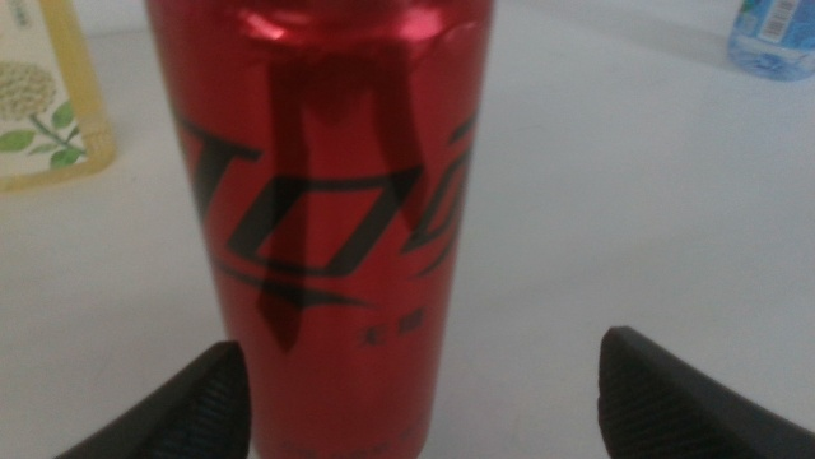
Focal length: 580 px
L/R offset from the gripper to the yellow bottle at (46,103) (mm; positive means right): -161
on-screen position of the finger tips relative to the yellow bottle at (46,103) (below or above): below
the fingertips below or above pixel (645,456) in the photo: above
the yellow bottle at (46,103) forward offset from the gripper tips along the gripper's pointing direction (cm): 15.4
